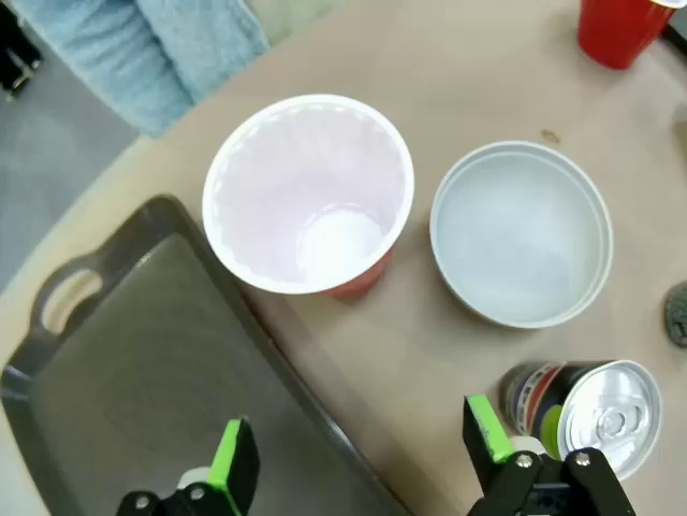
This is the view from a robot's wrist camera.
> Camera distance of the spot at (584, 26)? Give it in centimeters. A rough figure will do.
The distance from the camera to the spot at (584, 26) is 26 centimeters.
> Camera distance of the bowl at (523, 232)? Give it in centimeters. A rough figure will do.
The distance from the camera to the bowl at (523, 232) is 24 centimeters.
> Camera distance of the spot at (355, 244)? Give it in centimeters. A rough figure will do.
The distance from the camera to the spot at (355, 244) is 25 centimeters.
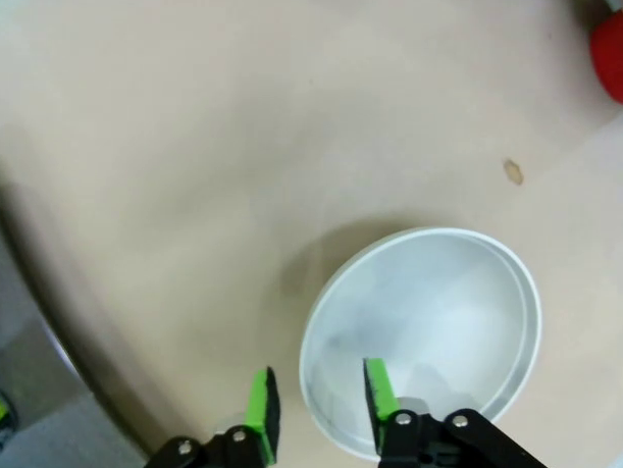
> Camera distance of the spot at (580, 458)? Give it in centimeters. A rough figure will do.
The distance from the camera to the spot at (580, 458) is 30 centimeters.
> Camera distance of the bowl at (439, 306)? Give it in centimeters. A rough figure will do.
The distance from the camera to the bowl at (439, 306) is 16 centimeters.
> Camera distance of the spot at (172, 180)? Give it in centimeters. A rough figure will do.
The distance from the camera to the spot at (172, 180) is 16 centimeters.
